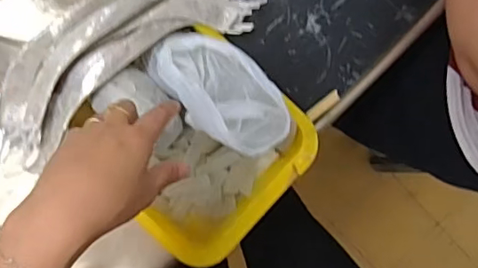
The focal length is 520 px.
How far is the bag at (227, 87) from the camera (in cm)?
47.7
